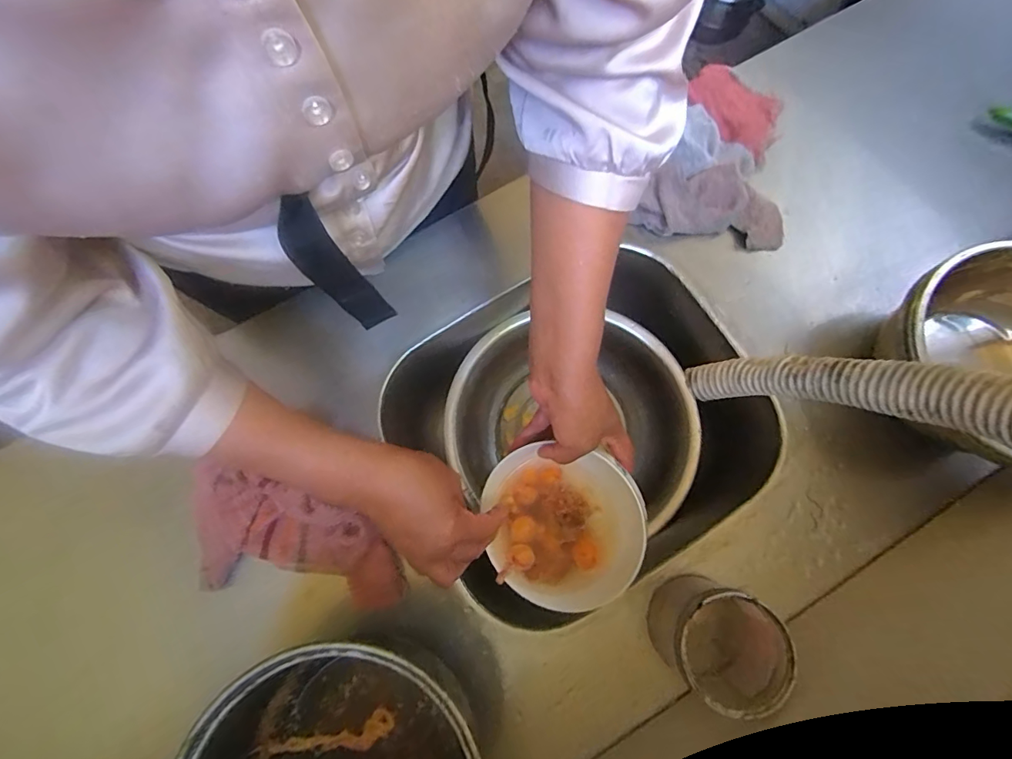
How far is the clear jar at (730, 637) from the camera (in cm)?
37.4
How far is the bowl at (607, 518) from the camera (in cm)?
44.9
